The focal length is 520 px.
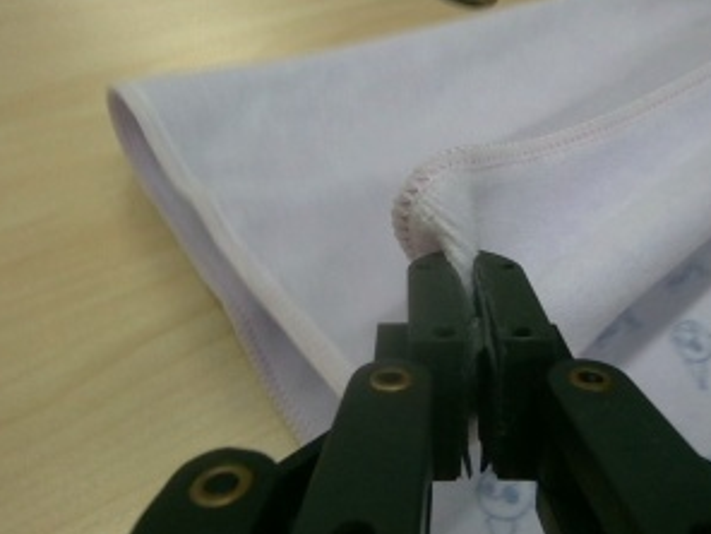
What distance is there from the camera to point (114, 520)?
151 mm

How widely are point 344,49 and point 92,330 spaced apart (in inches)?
6.50

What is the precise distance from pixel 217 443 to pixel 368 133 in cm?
13.6

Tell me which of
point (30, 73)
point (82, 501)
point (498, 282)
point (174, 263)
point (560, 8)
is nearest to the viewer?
point (498, 282)

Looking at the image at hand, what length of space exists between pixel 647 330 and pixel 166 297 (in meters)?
0.18

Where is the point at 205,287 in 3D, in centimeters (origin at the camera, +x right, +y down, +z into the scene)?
(-5.3, 0.7, 19.3)

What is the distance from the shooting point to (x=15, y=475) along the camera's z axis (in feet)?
0.51

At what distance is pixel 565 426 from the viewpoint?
6.2cm

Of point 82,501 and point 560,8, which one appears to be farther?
point 560,8

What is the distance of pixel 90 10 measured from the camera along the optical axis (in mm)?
268

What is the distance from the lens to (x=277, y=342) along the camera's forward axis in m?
0.18

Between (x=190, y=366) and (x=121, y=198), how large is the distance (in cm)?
7.7

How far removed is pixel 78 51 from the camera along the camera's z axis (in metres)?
0.25

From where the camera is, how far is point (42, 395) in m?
0.17

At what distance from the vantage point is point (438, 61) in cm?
26.1

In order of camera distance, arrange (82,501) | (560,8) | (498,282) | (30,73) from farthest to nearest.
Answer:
(560,8), (30,73), (82,501), (498,282)

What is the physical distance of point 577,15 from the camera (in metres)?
0.31

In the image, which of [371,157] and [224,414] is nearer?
[224,414]

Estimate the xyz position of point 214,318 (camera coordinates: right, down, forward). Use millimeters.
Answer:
(-48, 18, 187)

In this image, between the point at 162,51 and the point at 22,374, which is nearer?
the point at 22,374

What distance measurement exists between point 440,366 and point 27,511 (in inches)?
5.29

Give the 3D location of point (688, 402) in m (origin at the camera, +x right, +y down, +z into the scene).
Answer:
(0.123, 0.050, 0.180)

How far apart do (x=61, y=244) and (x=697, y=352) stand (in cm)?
24.2
